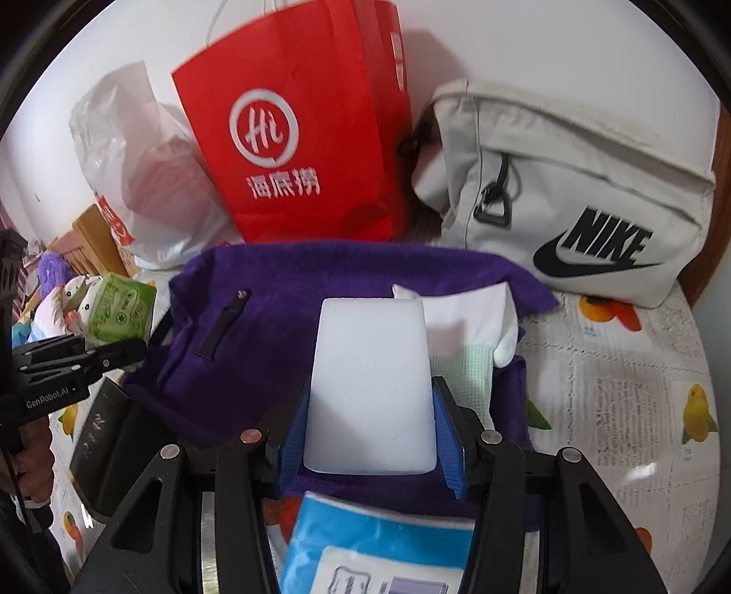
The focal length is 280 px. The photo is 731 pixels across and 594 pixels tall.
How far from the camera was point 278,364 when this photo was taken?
8.88 inches

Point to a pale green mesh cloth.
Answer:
(471, 379)

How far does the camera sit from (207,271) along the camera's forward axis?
298 mm

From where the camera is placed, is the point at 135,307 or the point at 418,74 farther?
the point at 418,74

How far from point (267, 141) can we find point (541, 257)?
0.278 m

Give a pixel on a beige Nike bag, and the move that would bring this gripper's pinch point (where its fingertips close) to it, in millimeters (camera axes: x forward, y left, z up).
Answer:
(571, 197), offset (38, -157, 126)

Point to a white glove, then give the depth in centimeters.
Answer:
[475, 320], 16.2 centimeters

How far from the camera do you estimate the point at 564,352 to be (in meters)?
0.197

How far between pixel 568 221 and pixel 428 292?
0.458 ft

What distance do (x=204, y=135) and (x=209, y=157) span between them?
3.2 centimetres

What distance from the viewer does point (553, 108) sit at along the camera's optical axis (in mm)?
142

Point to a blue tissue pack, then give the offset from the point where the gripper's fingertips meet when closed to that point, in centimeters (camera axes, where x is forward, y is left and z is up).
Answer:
[379, 544], offset (-3.9, -0.3, -6.4)

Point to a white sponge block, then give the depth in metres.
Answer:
(373,384), 0.111 metres

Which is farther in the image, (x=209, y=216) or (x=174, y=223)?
(x=209, y=216)

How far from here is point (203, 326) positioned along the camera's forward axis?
267 mm

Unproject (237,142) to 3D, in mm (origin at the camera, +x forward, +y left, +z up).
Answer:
(233, 141, 177)

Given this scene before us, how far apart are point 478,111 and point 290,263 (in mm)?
232

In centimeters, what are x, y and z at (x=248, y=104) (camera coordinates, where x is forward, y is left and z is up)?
(19.6, 11.8, 19.7)

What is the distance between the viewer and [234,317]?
0.268m

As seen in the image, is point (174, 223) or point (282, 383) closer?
point (282, 383)

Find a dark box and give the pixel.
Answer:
(101, 434)

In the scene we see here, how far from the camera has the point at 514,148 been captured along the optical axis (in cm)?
17.2

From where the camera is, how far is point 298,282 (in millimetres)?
285
